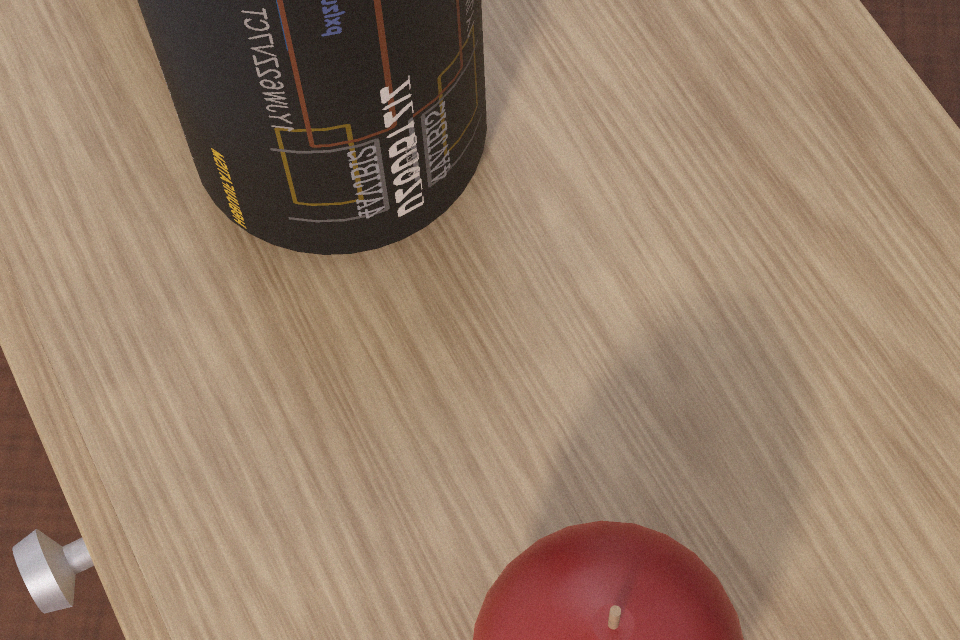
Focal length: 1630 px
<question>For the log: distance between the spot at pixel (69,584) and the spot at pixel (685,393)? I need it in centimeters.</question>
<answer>The spot at pixel (69,584) and the spot at pixel (685,393) sit about 21.2 centimeters from each other.</answer>
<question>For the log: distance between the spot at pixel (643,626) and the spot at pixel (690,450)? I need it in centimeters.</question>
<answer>The spot at pixel (643,626) and the spot at pixel (690,450) sit about 9.1 centimeters from each other.</answer>
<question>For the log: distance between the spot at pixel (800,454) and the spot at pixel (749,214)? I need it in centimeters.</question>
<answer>The spot at pixel (800,454) and the spot at pixel (749,214) sit about 7.6 centimeters from each other.</answer>
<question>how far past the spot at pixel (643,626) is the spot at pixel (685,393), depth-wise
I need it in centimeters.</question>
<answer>With the spot at pixel (643,626) set to zero depth, the spot at pixel (685,393) sits at 9.0 centimeters.</answer>
